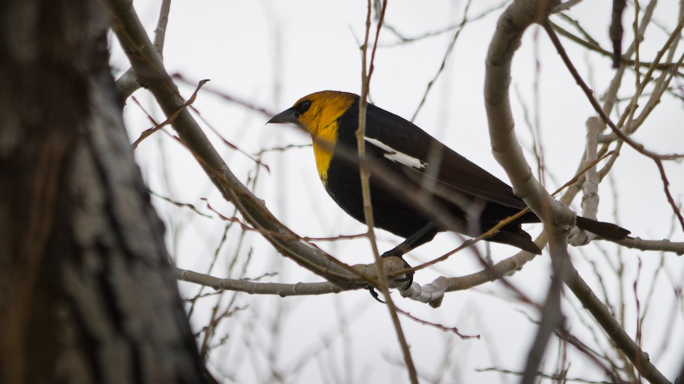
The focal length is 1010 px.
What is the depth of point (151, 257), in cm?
34.3
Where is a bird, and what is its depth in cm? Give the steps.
Position in the image: (409, 176)
Endpoints: (275, 115), (622, 238)
Size in the image = sqrt((622 - 275)**2 + (238 - 115)**2) = 368 px
Physical size ~ 23.0 cm
Depth = focal length * physical size / size in the image = 1010 * 23.0 / 368 = 63.1 cm
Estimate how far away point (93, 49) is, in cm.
34.1
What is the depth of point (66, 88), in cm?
33.6
